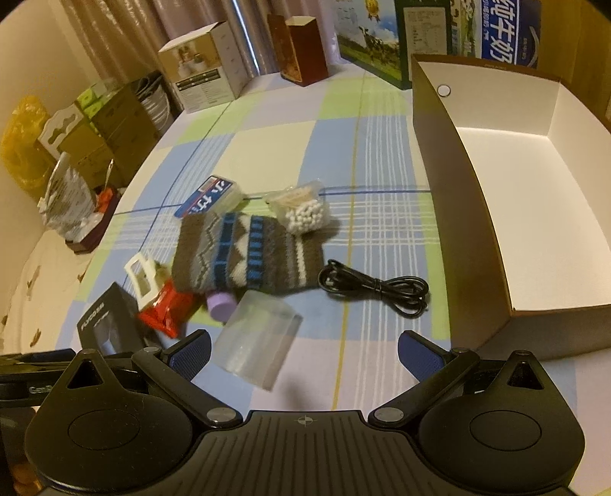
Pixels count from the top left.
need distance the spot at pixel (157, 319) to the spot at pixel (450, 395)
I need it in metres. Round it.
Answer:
Around 0.27 metres.
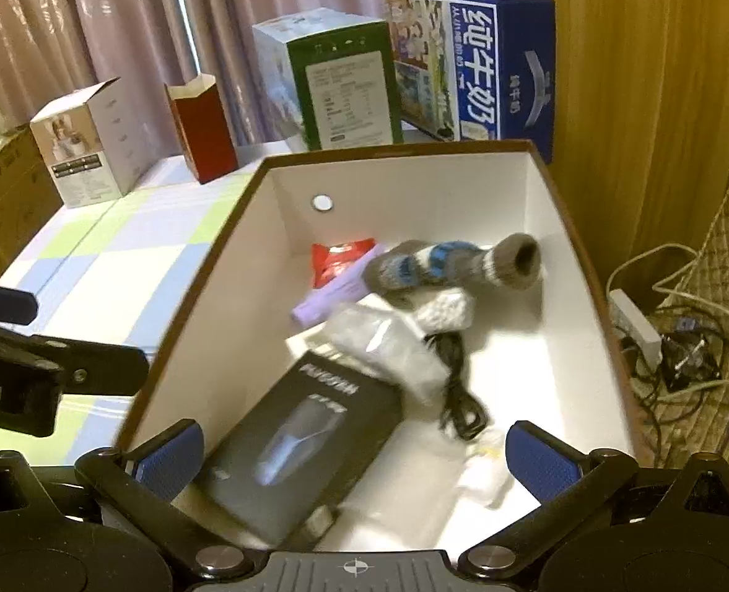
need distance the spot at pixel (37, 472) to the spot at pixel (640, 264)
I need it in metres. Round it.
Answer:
Around 0.95 metres.
